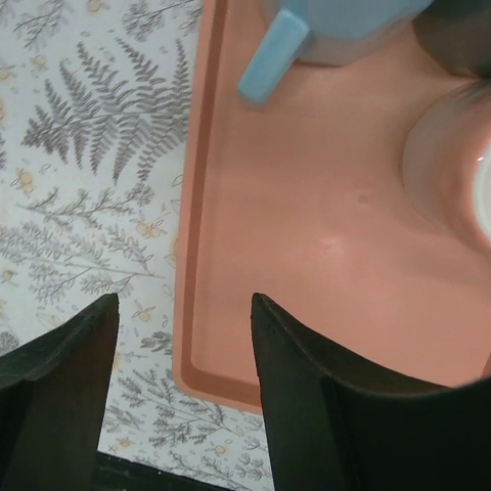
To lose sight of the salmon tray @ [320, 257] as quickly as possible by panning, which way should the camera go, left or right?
left

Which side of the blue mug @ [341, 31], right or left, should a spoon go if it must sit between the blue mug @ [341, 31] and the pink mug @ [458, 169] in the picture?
right

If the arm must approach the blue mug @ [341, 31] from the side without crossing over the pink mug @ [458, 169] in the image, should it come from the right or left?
left

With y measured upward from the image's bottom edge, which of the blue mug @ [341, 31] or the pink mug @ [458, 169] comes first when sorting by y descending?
the blue mug

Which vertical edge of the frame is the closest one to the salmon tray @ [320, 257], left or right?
right

